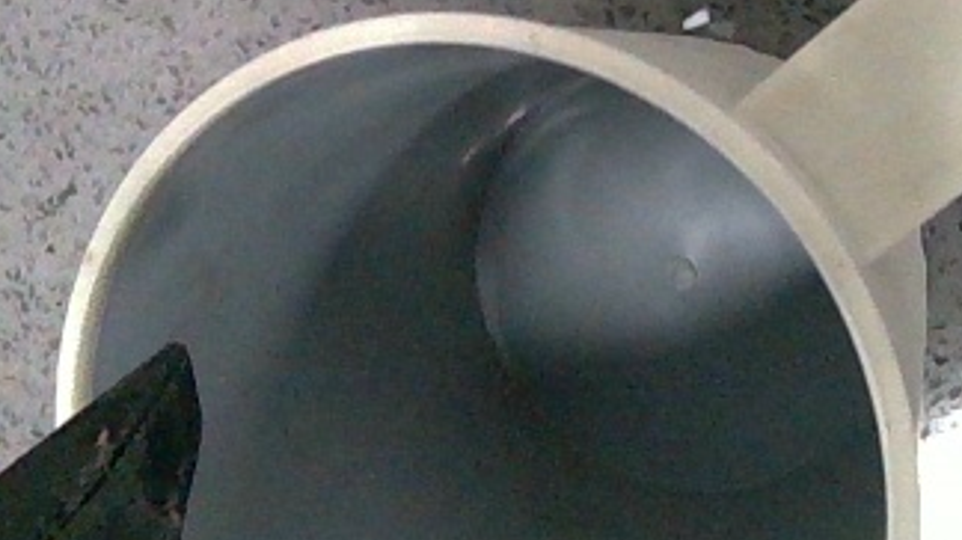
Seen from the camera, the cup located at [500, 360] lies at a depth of 205 mm.
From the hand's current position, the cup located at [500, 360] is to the left.
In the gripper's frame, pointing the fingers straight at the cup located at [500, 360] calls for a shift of 18 mm to the left and 71 mm down.
